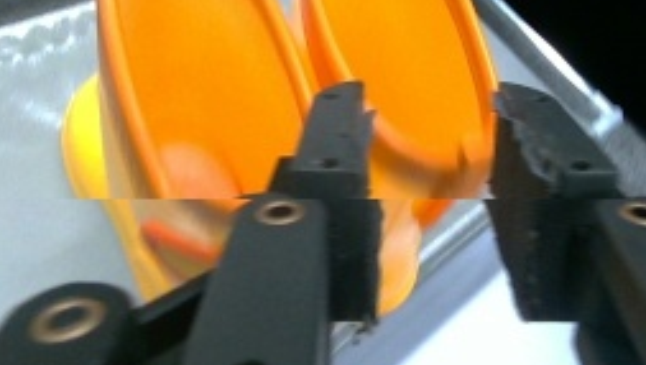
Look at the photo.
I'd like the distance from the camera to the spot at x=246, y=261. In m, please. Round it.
Approximately 0.07 metres

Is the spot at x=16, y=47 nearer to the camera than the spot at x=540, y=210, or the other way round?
The spot at x=540, y=210

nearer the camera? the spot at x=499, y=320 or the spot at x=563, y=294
The spot at x=563, y=294

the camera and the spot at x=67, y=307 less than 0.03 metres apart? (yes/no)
No

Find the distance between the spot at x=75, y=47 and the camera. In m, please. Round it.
Approximately 0.39 metres

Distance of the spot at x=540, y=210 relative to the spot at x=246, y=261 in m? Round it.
Approximately 0.04 metres

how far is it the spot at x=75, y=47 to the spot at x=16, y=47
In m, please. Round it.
Approximately 0.03 metres

